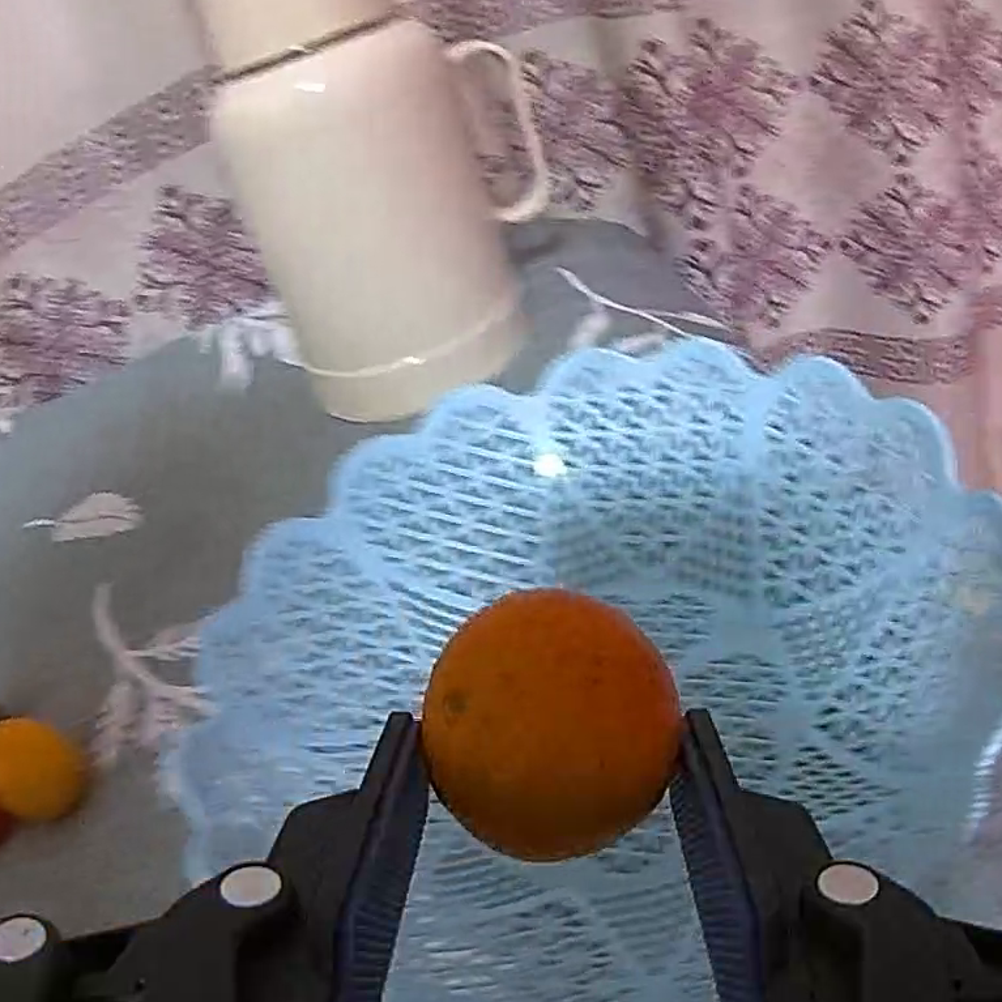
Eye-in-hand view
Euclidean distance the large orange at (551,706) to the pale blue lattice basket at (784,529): 15.4 centimeters
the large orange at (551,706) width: 3.6 centimeters
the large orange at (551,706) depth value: 10.2 centimeters
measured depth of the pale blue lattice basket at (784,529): 23.7 centimeters
